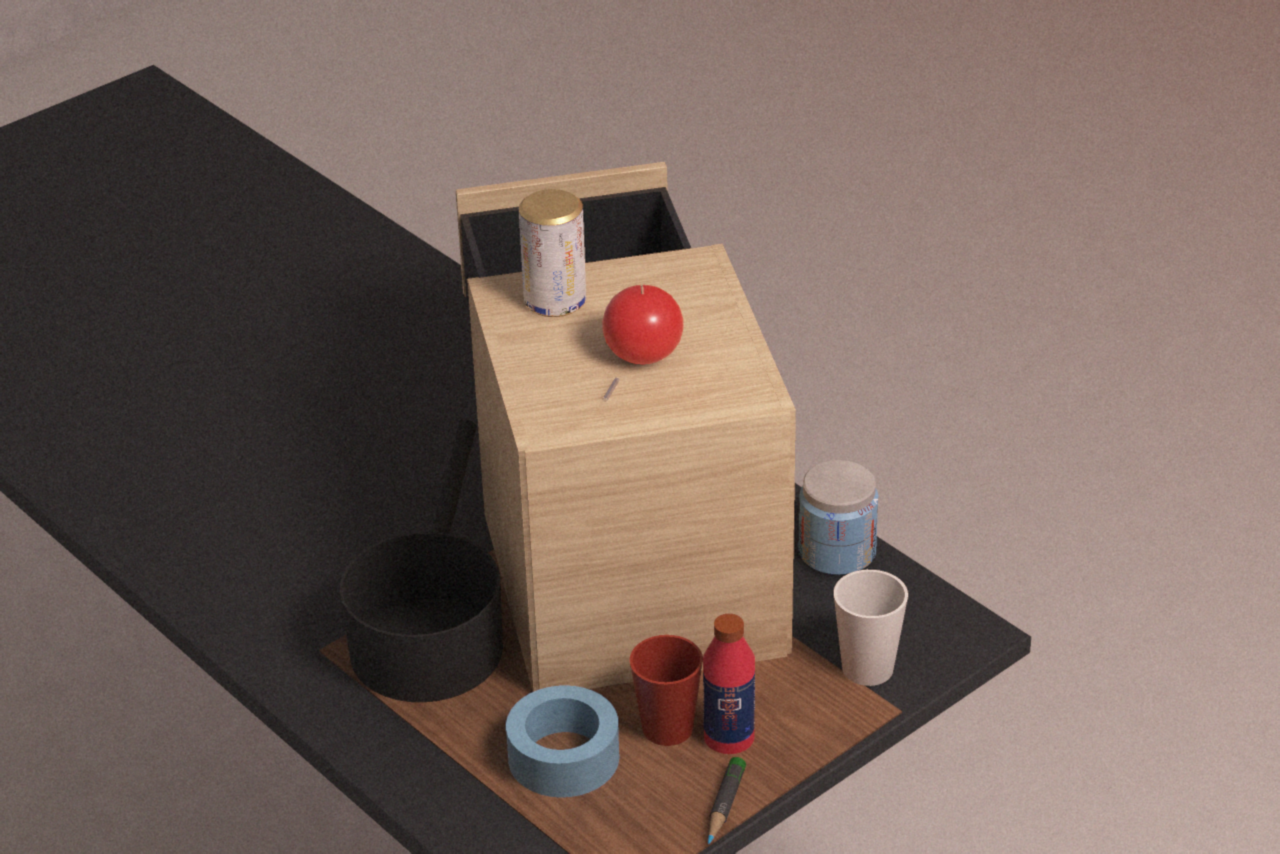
Operator: need distance the bottle at pixel column 729, row 688 to the marker at pixel column 726, row 795
A. 0.29 metres
B. 0.06 metres
C. 0.11 metres
D. 0.18 metres
Robot: C
Operator: Find the real distance, not the image one, between pixel column 848, row 689 and the cup at pixel column 666, row 687.
A. 0.66 metres
B. 0.23 metres
C. 0.39 metres
D. 1.13 metres
Robot: B
Operator: How far is the cup at pixel column 666, row 687 from me, looking through this camera?
A. 2.70 metres
B. 4.31 metres
C. 1.69 metres
Robot: A
Operator: what's the real distance pixel column 530, row 747 to pixel column 1117, row 776
A. 0.87 metres
B. 1.40 metres
Robot: B
